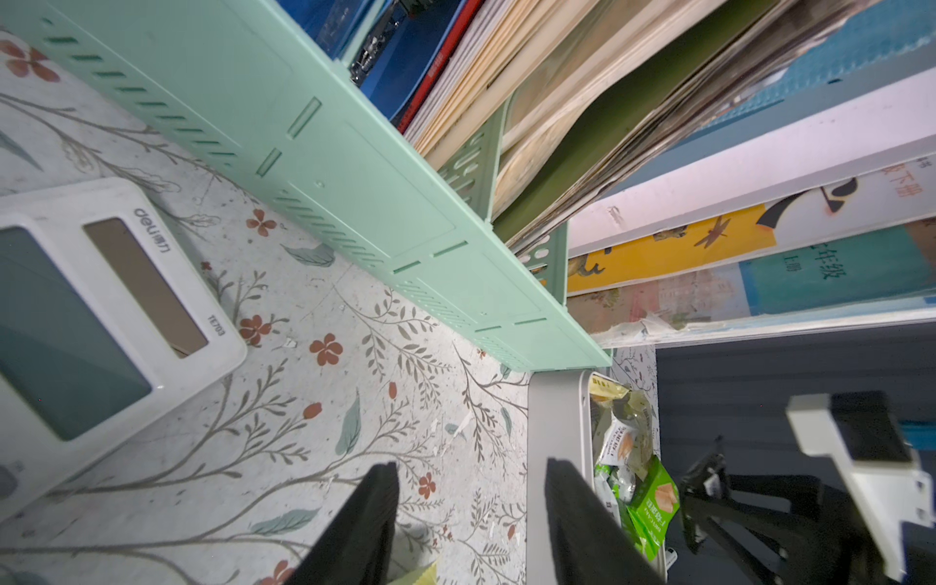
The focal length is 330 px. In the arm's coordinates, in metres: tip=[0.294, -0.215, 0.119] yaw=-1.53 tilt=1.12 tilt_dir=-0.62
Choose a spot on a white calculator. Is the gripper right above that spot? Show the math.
White calculator: at (101, 304)
Where the gripper would land: (297, 451)
Error right in the image ≈ -0.078 m
Error up in the image ≈ 0.050 m
Image right, in the arm's axes = (cos(yaw), sin(yaw)) = (cos(-1.53), sin(-1.53)) = (0.041, -0.999)
Image up, in the arm's axes = (-sin(yaw), cos(yaw)) = (0.999, 0.041)
Move = error right · image right + error up · image up = -0.078 · (0.041, -0.999) + 0.050 · (0.999, 0.041) = (0.047, 0.080) m
Goal = tip + move = (0.294, -0.215) + (0.047, 0.080) = (0.341, -0.135) m
Distance to move = √(0.047² + 0.080²) = 0.093 m
Lined up (within 0.02 m)? 0.093 ≥ 0.02, so no
